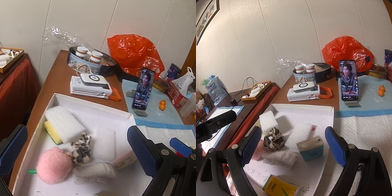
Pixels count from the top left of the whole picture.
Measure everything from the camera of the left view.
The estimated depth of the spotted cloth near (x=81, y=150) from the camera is 21.5 centimeters.
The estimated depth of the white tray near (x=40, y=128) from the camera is 23.8 centimeters.
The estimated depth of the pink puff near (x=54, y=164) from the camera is 17.6 centimeters.
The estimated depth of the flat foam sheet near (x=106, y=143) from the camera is 29.5 centimeters.
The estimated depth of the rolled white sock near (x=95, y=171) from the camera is 20.3 centimeters.
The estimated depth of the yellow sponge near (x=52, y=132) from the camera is 24.1 centimeters.
